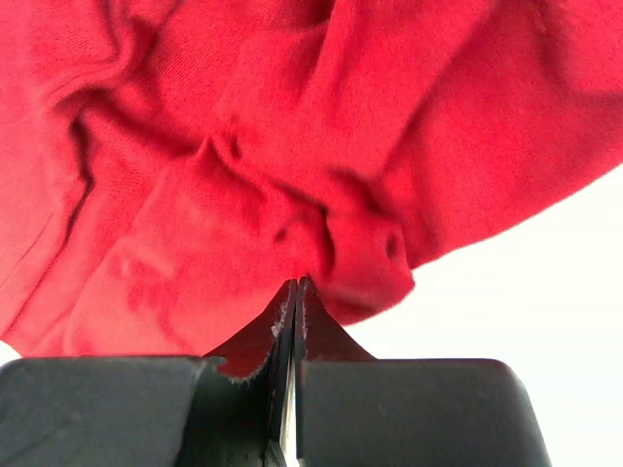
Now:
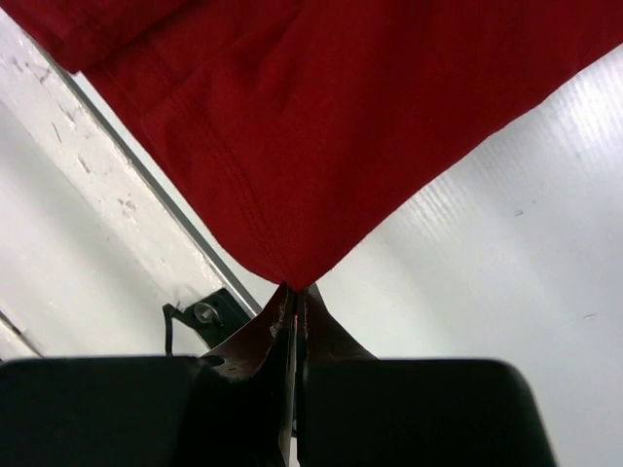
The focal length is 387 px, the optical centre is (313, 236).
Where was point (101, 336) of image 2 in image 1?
out of view
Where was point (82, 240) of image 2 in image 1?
out of view
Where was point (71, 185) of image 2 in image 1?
out of view
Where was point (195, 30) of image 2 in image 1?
out of view
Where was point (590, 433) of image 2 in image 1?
out of view
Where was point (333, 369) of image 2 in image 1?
on the gripper
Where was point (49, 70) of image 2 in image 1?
out of view
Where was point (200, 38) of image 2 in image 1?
out of view
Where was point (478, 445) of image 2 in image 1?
on the gripper
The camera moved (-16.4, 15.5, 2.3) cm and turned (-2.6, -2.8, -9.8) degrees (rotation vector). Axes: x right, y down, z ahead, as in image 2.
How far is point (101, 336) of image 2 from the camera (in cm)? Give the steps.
Match in image 1: out of view, so can't triangulate
Estimated depth ≈ 53.2 cm
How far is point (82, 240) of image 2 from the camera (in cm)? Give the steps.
Match in image 1: out of view, so can't triangulate
Estimated depth ≈ 44.6 cm
